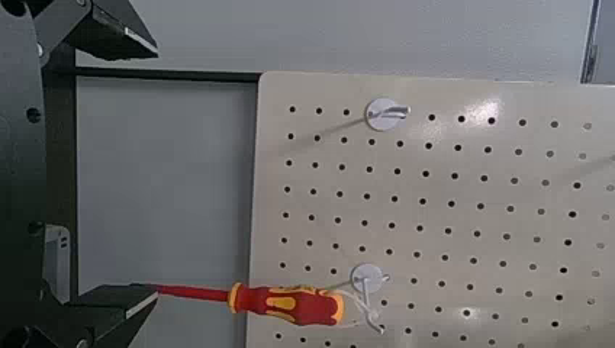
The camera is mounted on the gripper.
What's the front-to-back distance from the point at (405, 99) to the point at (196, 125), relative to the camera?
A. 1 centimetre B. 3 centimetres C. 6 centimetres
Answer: C. 6 centimetres
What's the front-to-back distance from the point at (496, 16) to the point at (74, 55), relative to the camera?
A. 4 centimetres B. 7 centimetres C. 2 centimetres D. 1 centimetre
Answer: B. 7 centimetres
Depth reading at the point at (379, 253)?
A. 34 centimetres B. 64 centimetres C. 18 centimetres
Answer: A. 34 centimetres
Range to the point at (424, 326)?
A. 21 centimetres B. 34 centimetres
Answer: B. 34 centimetres
